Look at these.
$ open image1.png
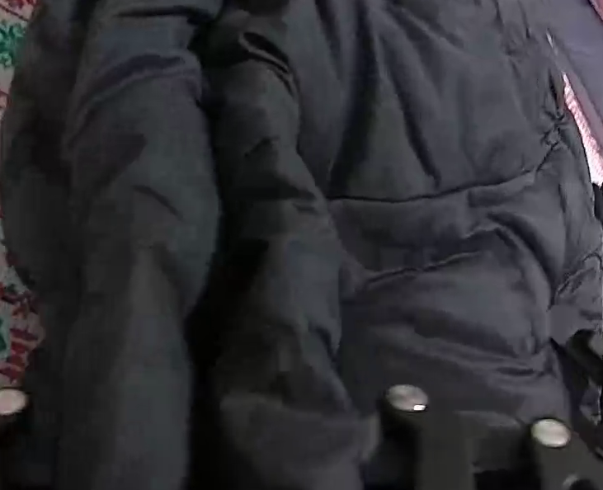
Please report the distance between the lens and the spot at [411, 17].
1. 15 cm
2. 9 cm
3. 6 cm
1. 15 cm
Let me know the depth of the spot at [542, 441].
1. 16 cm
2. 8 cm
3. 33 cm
2. 8 cm
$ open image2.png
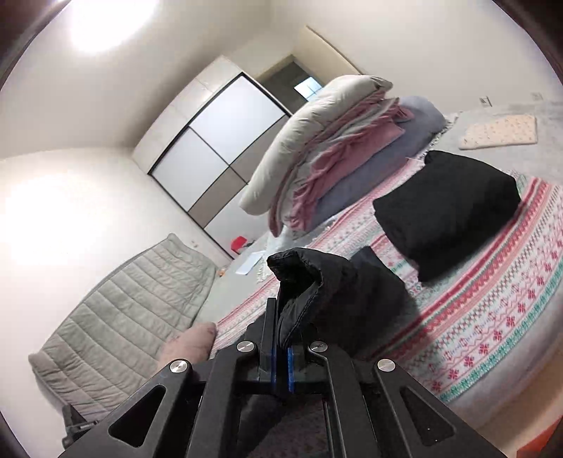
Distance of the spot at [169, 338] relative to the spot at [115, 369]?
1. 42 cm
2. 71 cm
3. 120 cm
1. 42 cm
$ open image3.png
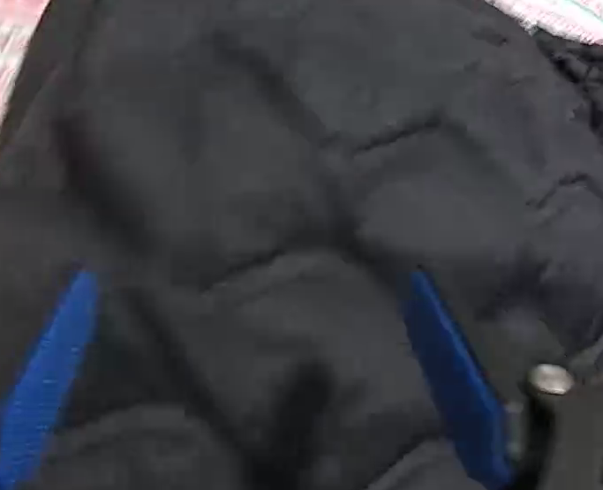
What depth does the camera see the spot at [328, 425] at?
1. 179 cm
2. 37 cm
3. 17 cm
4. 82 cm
3. 17 cm
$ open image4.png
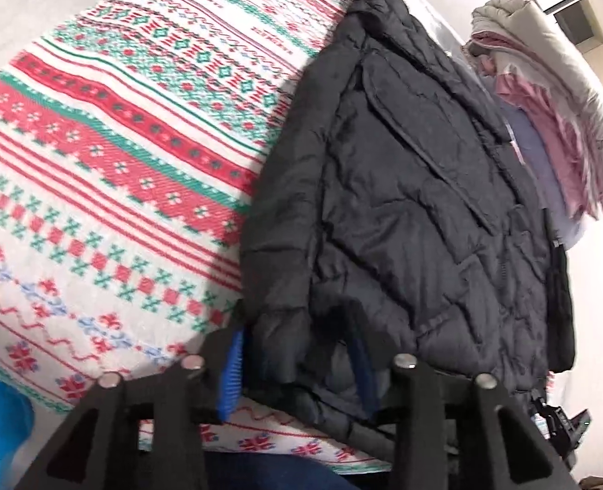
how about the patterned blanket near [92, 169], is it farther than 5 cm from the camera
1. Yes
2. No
1. Yes
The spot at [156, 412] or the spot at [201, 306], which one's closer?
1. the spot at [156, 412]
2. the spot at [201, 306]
1. the spot at [156, 412]
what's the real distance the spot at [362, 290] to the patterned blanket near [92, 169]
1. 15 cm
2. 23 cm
1. 15 cm
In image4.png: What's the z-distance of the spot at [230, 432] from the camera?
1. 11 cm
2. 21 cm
1. 11 cm
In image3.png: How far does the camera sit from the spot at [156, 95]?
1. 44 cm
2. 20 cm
2. 20 cm
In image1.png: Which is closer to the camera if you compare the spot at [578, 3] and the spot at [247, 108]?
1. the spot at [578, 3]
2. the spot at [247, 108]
2. the spot at [247, 108]
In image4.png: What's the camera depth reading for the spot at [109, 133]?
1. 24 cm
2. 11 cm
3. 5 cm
2. 11 cm
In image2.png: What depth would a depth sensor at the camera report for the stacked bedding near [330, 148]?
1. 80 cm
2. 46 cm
1. 80 cm
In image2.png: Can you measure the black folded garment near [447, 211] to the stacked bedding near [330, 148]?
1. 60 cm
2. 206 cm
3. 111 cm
1. 60 cm
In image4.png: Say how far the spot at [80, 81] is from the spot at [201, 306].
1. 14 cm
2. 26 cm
1. 14 cm
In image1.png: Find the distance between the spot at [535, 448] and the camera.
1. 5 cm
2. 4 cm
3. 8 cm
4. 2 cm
3. 8 cm
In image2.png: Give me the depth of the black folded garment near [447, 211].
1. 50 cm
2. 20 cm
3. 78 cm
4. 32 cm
4. 32 cm
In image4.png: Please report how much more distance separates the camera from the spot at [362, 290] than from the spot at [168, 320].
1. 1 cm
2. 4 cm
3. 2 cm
2. 4 cm
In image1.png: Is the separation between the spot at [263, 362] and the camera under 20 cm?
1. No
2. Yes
2. Yes
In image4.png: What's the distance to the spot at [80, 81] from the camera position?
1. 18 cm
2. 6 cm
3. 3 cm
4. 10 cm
4. 10 cm
